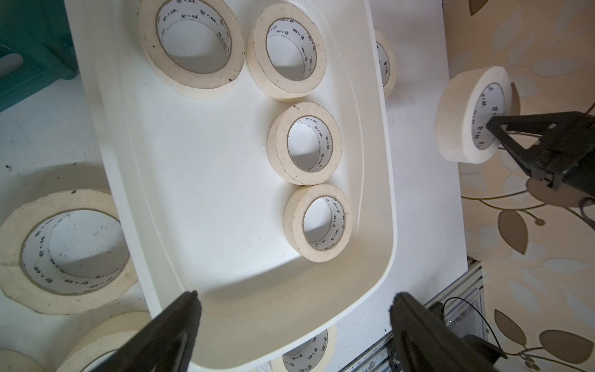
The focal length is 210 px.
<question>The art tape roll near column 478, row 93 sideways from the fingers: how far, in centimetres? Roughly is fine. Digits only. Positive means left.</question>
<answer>-22</answer>
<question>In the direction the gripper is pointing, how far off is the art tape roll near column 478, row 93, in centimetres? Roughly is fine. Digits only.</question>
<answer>21</answer>
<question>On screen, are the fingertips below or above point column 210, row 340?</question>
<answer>above</answer>
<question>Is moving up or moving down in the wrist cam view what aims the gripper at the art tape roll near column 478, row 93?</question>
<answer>up</answer>
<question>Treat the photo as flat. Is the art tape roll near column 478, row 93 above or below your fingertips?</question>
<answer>above</answer>
